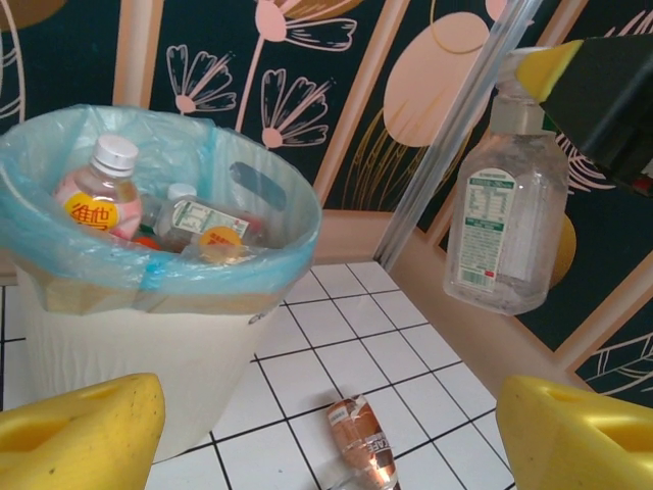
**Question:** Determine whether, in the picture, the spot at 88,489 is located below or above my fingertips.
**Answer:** In the picture, the spot at 88,489 is below the fingertips.

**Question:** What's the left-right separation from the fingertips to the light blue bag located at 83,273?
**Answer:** Best guess: 14.6 cm left.

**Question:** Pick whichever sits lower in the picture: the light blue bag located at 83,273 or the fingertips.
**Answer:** In the picture, the fingertips appear lower than the light blue bag located at 83,273.

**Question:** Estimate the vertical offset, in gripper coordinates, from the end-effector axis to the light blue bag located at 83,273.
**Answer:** The up/down offset of the light blue bag located at 83,273 from the tool axis, in the gripper's own frame, is 4.7 cm down.

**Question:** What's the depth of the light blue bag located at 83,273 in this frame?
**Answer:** The camera is 23.8 cm from the light blue bag located at 83,273.

